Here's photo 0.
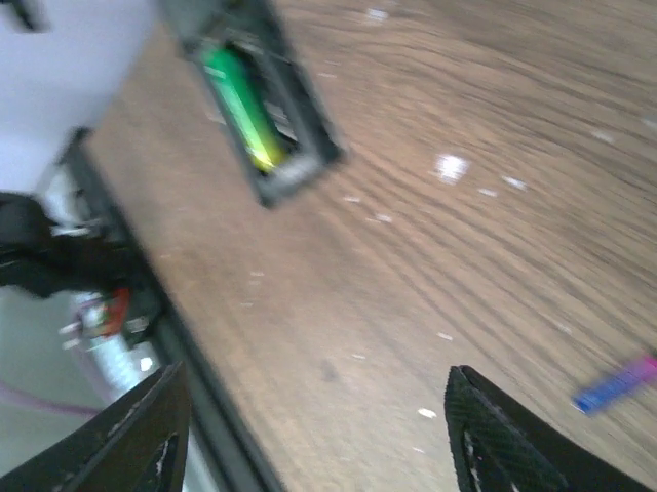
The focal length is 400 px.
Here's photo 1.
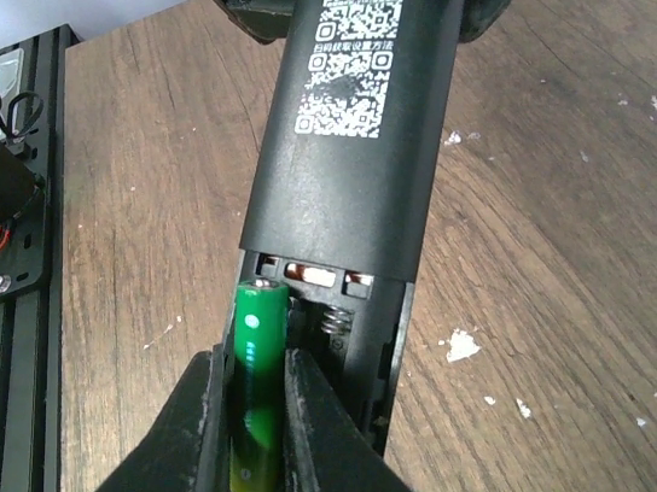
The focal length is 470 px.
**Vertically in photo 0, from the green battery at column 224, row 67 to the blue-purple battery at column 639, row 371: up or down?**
down

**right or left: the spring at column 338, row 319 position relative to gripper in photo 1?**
right

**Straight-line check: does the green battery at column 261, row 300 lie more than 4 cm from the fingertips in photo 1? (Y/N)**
N

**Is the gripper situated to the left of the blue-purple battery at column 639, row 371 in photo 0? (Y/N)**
Y

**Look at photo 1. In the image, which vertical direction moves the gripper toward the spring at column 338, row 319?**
up

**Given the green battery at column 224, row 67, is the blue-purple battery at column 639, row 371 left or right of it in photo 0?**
right

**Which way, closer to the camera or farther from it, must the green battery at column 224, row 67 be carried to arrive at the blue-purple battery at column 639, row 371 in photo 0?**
farther

